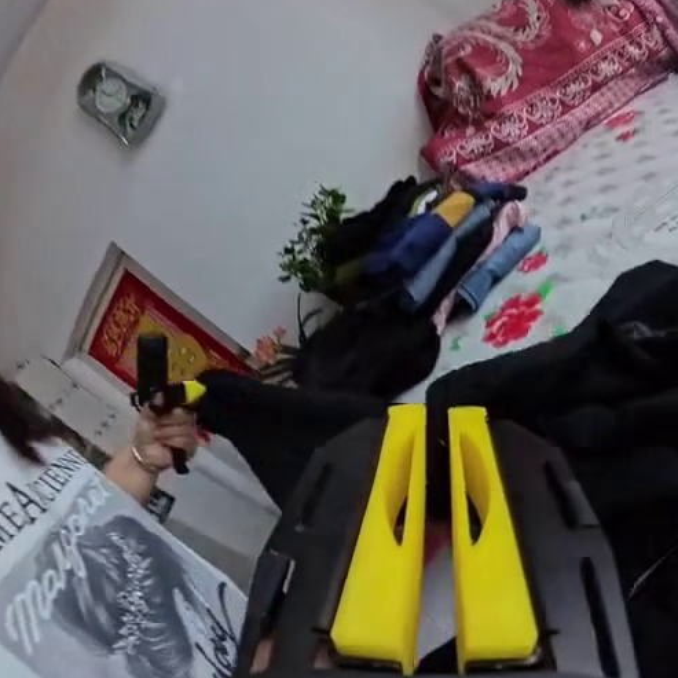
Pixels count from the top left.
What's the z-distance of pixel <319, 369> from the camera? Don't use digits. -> Ninety-four centimetres.
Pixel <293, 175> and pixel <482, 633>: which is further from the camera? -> Pixel <293, 175>.
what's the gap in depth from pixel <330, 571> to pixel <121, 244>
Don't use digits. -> One hundred sixty-five centimetres.
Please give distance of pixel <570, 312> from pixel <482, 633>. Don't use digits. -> Fifty-six centimetres.
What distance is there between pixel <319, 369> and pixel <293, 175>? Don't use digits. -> Ninety-nine centimetres.
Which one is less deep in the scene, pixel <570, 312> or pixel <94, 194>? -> Pixel <570, 312>.
